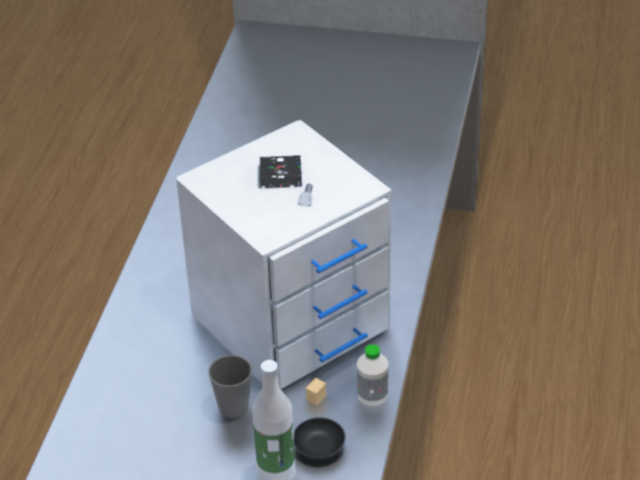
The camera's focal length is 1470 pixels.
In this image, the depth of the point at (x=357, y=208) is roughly 3.0 m.
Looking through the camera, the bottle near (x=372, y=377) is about 3.0 m away.
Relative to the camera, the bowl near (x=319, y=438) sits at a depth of 3.0 m.
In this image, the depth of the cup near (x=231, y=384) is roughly 3.1 m.
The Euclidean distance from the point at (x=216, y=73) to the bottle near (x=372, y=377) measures 1.3 m.
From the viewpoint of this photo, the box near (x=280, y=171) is 3.0 m away.
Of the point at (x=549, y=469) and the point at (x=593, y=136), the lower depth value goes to the point at (x=549, y=469).
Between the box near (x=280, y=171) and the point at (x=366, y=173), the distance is 0.2 m.
